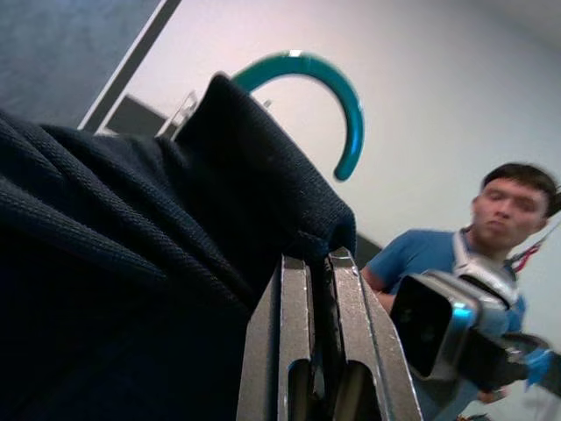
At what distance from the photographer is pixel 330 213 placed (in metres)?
0.094

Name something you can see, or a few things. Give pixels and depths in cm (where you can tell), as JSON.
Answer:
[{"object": "blue shirt", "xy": [429, 254], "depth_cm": 97.4}, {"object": "hook", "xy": [348, 101]}]

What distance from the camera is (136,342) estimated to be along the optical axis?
9.8cm

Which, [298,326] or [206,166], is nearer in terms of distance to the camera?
[298,326]

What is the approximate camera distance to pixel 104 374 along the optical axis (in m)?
0.100

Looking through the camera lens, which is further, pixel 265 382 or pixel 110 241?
pixel 110 241

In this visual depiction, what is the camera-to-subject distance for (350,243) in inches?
3.79

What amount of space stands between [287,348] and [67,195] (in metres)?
0.068

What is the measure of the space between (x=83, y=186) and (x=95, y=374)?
0.176ft

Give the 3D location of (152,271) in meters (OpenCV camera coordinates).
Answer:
(-0.033, 0.015, 0.089)

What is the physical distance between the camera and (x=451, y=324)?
168 mm

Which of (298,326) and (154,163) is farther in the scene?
(154,163)

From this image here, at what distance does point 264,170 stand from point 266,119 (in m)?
0.016

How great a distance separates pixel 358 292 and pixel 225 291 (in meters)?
0.035

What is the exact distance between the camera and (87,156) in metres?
0.100

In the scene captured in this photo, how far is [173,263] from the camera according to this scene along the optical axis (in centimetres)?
9.0

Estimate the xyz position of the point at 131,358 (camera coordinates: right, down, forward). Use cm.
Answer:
(-4.3, 4.2, 9.9)

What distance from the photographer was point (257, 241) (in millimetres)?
103
